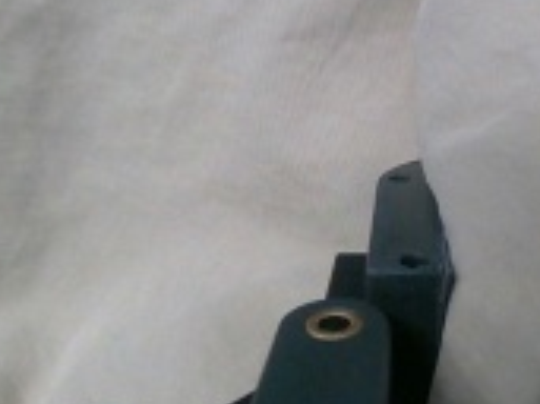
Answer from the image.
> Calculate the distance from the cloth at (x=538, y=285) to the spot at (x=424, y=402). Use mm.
20 mm
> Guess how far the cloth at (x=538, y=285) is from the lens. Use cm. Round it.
7 cm
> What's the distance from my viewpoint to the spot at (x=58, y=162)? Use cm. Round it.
18 cm
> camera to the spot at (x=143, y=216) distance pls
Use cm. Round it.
17 cm
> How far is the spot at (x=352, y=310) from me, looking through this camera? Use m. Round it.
0.08 m
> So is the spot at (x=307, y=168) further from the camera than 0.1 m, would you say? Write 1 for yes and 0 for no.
1
